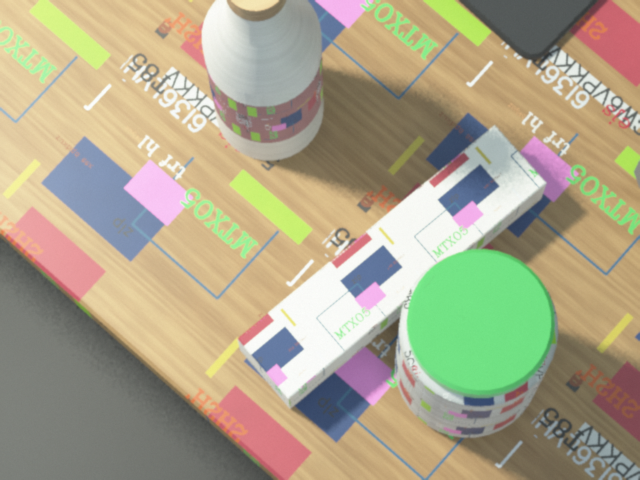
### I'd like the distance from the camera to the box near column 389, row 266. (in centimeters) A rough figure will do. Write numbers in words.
One hundred thirty-three centimetres

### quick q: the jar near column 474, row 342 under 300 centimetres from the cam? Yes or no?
Yes

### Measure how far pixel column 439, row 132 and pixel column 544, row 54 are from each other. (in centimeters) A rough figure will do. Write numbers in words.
Seven centimetres

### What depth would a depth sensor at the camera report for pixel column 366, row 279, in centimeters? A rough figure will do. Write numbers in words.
One hundred thirty-three centimetres

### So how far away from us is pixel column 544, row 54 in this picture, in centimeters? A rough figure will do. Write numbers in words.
One hundred thirty-nine centimetres

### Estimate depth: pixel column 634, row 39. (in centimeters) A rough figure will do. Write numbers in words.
One hundred forty centimetres

